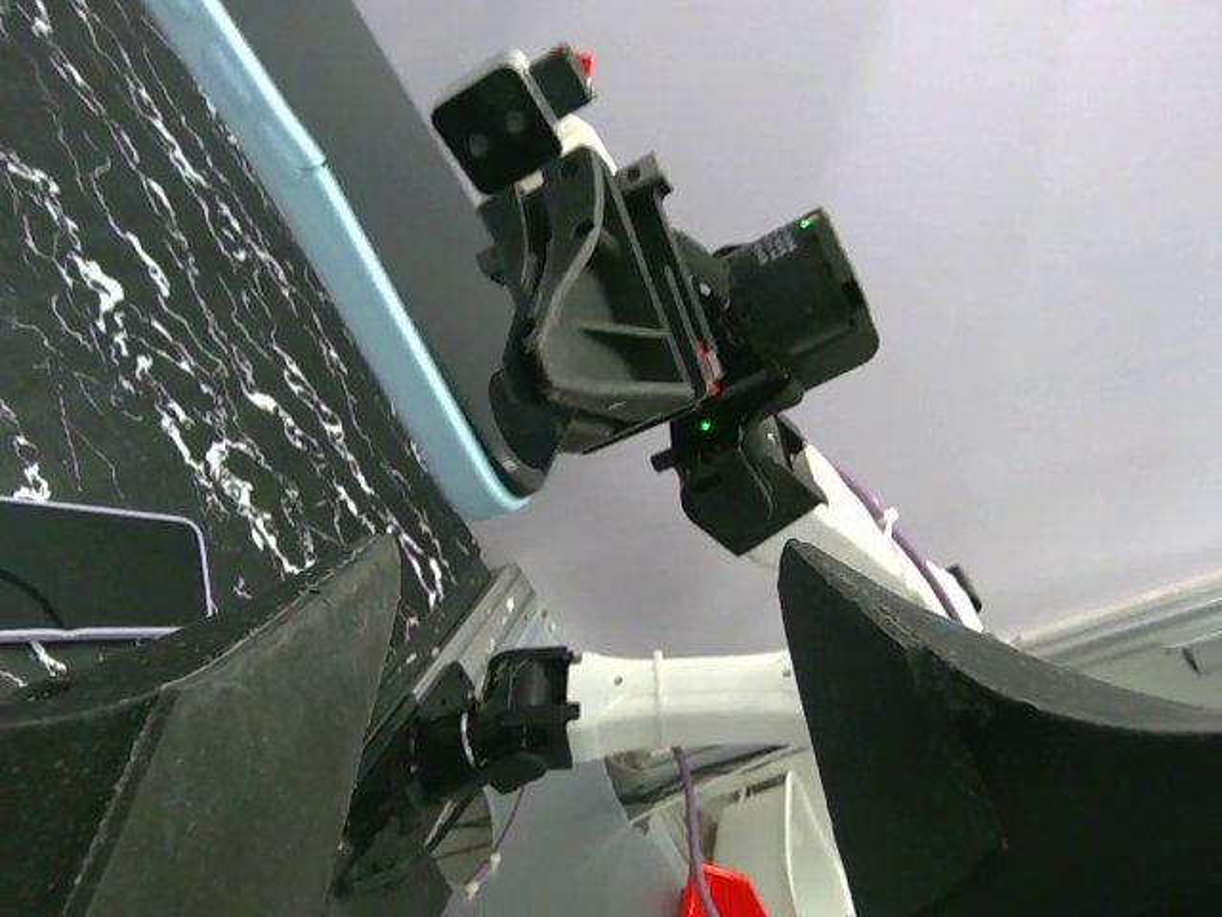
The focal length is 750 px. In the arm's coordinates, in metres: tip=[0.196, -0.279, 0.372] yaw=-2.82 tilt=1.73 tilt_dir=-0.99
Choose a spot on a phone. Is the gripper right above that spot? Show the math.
Phone: pixel (86, 572)
Where the gripper would land: left of the picture
Offset right in the picture ≈ 0.001 m
Offset up in the picture ≈ 0.200 m
Picture right, in the arm's axes = (cos(yaw), sin(yaw)) = (cos(-2.82), sin(-2.82)) = (-0.949, -0.316)
Picture up, in the arm's axes = (-sin(yaw), cos(yaw)) = (0.316, -0.949)
Move = offset right · picture right + offset up · picture up = 0.001 · (-0.949, -0.316) + 0.200 · (0.316, -0.949) = (0.062, -0.190) m
Goal = tip + move = (0.196, -0.279) + (0.062, -0.190) = (0.258, -0.469) m
Length of the move = √(0.062² + (-0.190)²) = 0.200 m
Lined up (within 0.02 m)? 0.200 ≥ 0.02, so no
